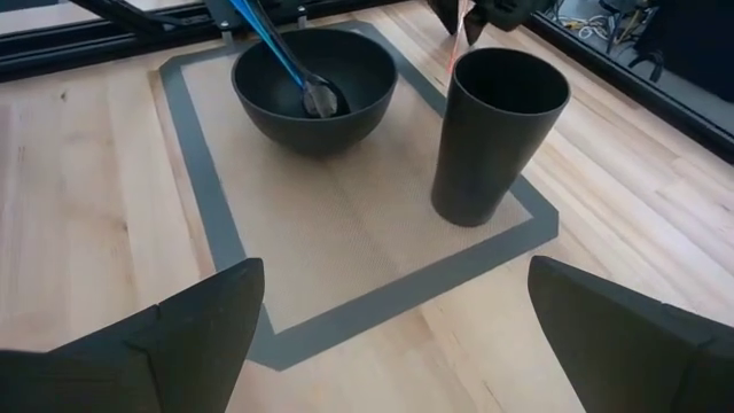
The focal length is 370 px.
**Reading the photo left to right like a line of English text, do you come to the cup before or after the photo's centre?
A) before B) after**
B

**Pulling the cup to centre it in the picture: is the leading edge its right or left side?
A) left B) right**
A

